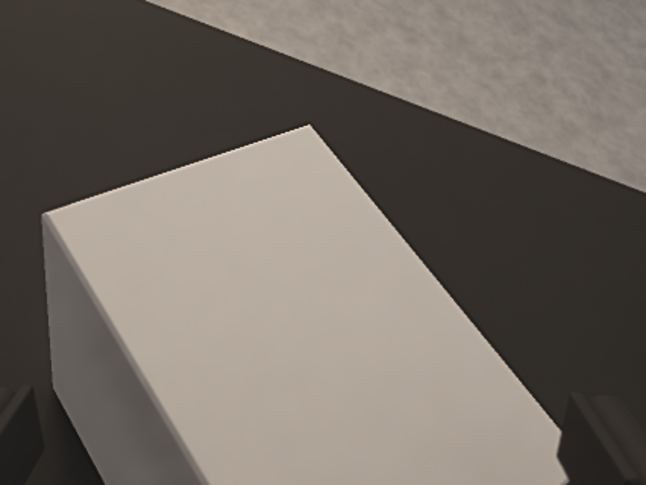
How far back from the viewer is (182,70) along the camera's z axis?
26.7 centimetres

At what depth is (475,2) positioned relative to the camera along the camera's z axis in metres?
1.881

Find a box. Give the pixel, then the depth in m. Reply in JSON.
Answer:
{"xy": [285, 394], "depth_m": 0.107}

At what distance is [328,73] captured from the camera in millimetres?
296

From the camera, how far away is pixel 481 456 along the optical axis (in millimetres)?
112

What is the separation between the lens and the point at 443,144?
293 millimetres

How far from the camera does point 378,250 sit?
13.1cm
